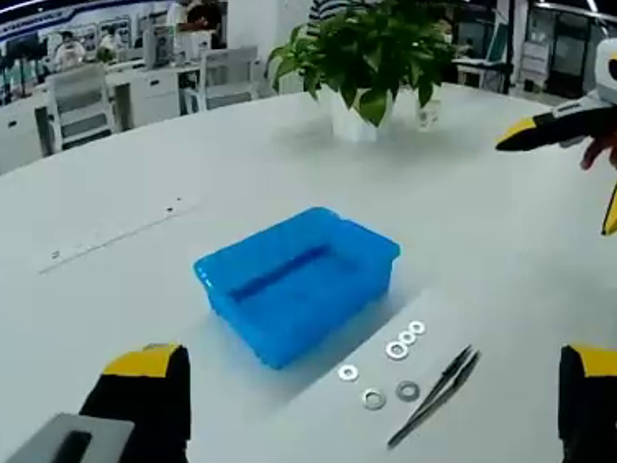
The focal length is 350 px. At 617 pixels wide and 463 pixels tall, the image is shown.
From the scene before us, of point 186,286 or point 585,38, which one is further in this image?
point 585,38

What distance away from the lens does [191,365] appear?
0.917 feet

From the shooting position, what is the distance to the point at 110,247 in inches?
16.90

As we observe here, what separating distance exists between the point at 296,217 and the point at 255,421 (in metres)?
0.22

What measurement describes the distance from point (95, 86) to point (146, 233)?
2249 mm

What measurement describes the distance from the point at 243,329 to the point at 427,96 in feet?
2.08

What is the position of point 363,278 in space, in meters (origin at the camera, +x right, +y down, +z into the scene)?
(0.048, 0.041, 0.302)

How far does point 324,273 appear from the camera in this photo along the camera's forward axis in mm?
379

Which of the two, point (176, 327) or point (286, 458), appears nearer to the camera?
point (286, 458)

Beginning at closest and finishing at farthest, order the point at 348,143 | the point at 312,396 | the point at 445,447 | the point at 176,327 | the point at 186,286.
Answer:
the point at 445,447 < the point at 312,396 < the point at 176,327 < the point at 186,286 < the point at 348,143

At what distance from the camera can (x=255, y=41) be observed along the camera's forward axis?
3058 millimetres

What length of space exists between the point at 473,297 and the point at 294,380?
0.20 meters

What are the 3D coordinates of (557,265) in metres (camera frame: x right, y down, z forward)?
(0.310, 0.051, 0.357)

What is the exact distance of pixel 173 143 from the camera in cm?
79.9

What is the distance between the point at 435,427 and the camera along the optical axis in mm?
218

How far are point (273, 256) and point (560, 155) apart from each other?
782mm

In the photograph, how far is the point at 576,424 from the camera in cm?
5.7

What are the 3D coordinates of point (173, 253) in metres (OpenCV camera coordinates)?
(-0.173, 0.031, 0.418)

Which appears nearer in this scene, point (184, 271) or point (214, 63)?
point (184, 271)

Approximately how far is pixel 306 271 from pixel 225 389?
0.17 meters

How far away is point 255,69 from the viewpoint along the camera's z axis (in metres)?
2.60

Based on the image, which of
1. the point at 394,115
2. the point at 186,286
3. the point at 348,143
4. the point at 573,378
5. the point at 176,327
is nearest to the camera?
the point at 573,378

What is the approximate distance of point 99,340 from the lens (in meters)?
0.29
